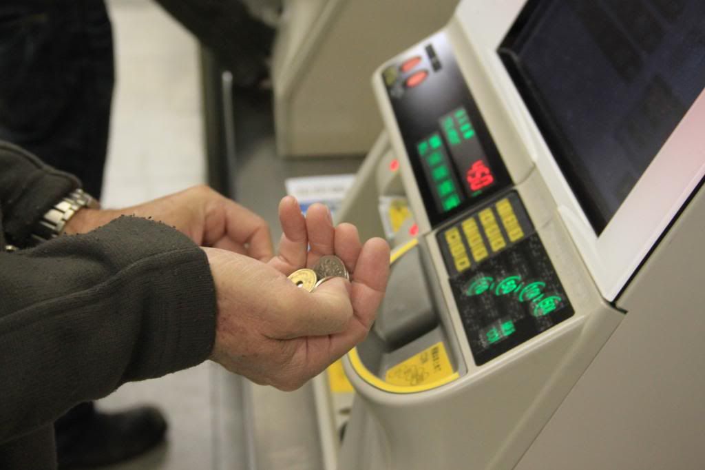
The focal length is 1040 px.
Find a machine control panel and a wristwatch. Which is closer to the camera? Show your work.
Machine control panel: pixel (471, 205), depth ≈ 81.1 cm
Wristwatch: pixel (62, 214), depth ≈ 89.7 cm
Compare the depths: 81.1 < 89.7
Closer: machine control panel
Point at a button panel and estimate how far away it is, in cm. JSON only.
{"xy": [502, 279], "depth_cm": 74.3}
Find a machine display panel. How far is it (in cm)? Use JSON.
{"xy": [443, 132], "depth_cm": 86.8}
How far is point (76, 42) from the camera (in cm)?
117.2
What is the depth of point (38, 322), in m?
0.663
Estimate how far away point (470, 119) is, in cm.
85.4
